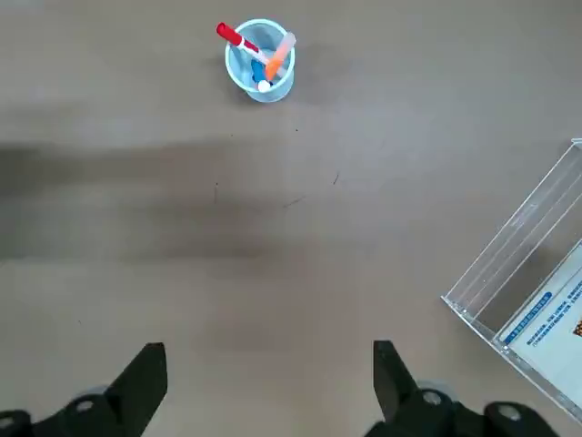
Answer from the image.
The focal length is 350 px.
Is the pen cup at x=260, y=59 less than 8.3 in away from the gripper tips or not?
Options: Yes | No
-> No
